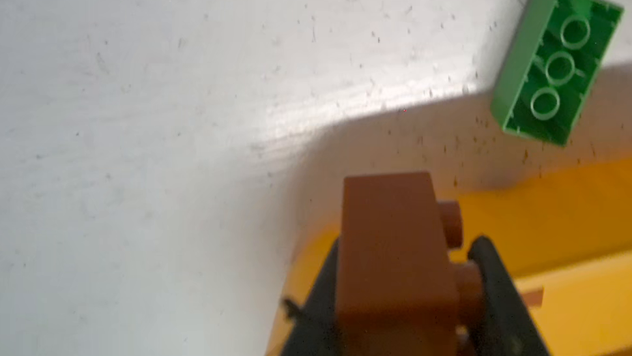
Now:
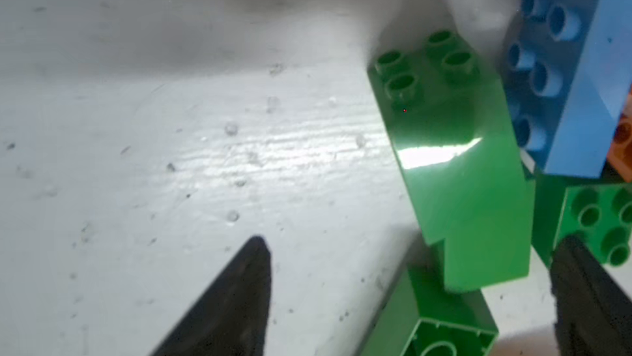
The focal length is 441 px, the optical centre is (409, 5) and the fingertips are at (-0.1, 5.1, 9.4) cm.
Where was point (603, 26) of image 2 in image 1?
out of view
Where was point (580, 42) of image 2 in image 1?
out of view
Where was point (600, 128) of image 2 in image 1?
out of view
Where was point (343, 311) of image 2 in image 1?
[492, 22]
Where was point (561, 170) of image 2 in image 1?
out of view
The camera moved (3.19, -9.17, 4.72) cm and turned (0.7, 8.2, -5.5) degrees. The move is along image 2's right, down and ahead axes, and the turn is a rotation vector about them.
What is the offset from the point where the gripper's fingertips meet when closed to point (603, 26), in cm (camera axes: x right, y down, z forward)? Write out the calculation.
Same point in image 1: out of view, so can't triangulate
Depth ≈ 11.6 cm
Right of the camera = (x - centre x) * depth / focal length = (603 - 409) * 11.6 / 441 = 5.1 cm
Down from the camera = (y - centre y) * depth / focal length = (26 - 5) * 11.6 / 441 = 0.6 cm
Offset = (right, down, depth) - fingertips = (5.1, 0.6, 11.6) - (-0.1, 5.1, 9.4) = (5.2, -4.5, 2.2) cm
Is that point where the fingertips would close? no
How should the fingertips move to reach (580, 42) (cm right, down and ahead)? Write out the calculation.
Same point in image 1: out of view, so can't triangulate
Depth ≈ 11.8 cm
Right of the camera = (x - centre x) * depth / focal length = (580 - 409) * 11.8 / 441 = 4.6 cm
Down from the camera = (y - centre y) * depth / focal length = (42 - 5) * 11.8 / 441 = 1.0 cm
Offset = (right, down, depth) - fingertips = (4.6, 1.0, 11.8) - (-0.1, 5.1, 9.4) = (4.7, -4.1, 2.4) cm
Is that point where the fingertips would close? no
